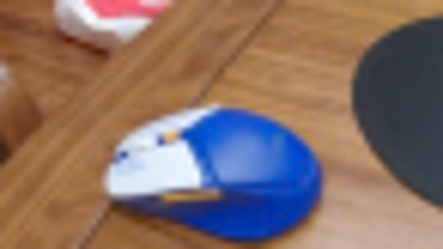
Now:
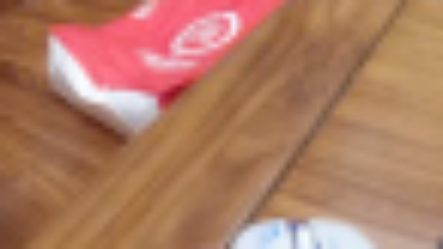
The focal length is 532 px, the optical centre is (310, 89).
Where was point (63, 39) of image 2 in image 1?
out of view
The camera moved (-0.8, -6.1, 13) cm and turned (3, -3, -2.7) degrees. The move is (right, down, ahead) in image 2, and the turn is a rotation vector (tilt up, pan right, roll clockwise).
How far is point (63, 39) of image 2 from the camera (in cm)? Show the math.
Match in image 1: out of view, so can't triangulate
Depth by eye ≈ 53.7 cm
